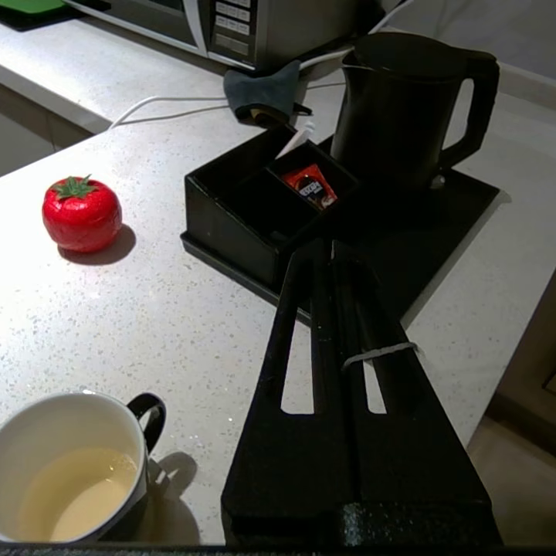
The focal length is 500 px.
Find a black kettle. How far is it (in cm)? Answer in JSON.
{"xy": [405, 70], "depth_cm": 48.7}
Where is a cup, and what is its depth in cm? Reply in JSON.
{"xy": [59, 481], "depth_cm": 33.0}
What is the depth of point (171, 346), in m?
0.459
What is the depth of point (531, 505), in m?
1.232
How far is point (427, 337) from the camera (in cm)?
49.6
